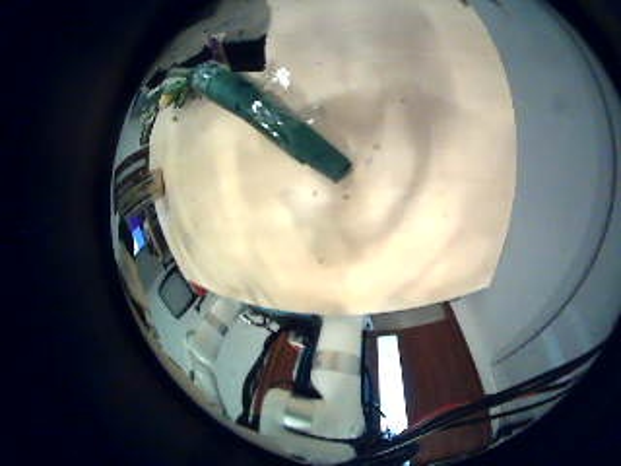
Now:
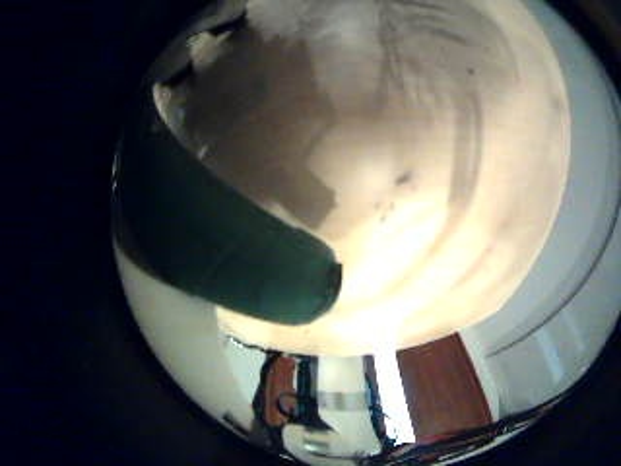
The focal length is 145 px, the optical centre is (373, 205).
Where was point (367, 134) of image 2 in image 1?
[365, 138]
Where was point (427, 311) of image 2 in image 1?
[405, 243]
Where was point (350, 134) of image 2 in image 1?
[360, 138]
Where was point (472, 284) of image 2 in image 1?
[432, 223]
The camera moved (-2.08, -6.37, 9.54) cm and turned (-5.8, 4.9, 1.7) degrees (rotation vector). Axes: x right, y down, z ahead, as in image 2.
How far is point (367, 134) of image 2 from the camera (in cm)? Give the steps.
Match in image 1: (365, 138)
Lens distortion: small
Without the rotation = (365, 138) rotated by (5.8, -4.9, -1.7) degrees = (349, 119)
Parallax in x = 349 - 367 = -18 px
Pixels from centre = 349 - 373 = -24 px
Depth = (focal length * move right - pixels from centre * move ahead) / parallax = (145 * (-2.08) - (-24) * 9.54) / (-18) = (-301.6 - (-228.96)) / (-18) = -72.64 / (-18) = 4.0 cm
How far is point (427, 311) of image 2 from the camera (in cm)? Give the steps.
Match in image 1: (405, 243)
Lens distortion: too large to triangulate
Depth by eye ~ 10.8 cm
